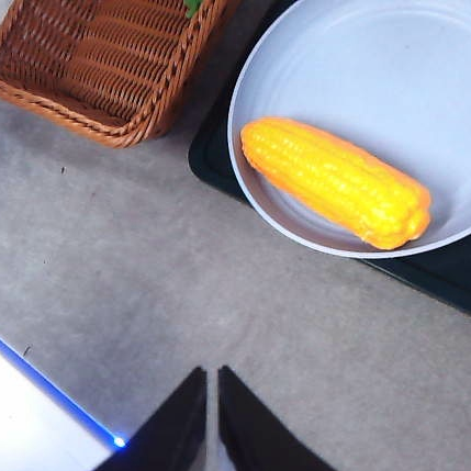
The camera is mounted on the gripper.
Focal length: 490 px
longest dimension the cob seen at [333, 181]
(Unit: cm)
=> I make the cob seen at [333, 181] about 13.6 cm.
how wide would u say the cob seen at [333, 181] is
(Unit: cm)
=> Looks like 4.6 cm.
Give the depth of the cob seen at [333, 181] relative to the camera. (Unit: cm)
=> About 29.1 cm.
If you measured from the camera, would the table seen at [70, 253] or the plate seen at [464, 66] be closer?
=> Should be the plate.
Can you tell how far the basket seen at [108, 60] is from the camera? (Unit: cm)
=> It's roughly 44.1 cm from the lens.
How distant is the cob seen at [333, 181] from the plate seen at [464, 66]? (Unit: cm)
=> ~12.2 cm
